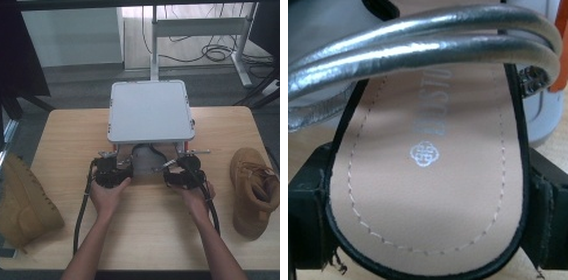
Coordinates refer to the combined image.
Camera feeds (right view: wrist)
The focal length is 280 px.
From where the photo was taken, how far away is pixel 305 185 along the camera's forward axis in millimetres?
65

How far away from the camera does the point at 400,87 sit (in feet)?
0.257

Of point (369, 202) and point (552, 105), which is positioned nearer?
point (369, 202)

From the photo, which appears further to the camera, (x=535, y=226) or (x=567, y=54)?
(x=567, y=54)

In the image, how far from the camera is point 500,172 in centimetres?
6.8

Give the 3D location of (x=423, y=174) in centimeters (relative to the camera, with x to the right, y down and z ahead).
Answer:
(-0.1, 0.8, 6.7)

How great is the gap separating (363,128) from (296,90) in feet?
0.064

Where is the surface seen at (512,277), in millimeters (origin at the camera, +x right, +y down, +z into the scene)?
(36, 60, 125)

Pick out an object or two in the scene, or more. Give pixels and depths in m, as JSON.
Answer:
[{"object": "double silver strap", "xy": [409, 50], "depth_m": 0.056}, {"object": "printed emblem", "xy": [424, 154], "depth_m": 0.069}]

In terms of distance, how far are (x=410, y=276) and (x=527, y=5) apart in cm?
16.7

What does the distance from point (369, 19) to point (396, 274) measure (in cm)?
16.9

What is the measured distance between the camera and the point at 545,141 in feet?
0.481

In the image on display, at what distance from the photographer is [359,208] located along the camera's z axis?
0.207 feet

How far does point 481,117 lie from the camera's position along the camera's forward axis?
2.92 inches

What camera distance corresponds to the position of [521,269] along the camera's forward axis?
0.414 feet

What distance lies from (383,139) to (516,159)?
33 millimetres

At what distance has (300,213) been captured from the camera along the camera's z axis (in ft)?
0.208

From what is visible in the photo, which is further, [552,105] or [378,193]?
[552,105]
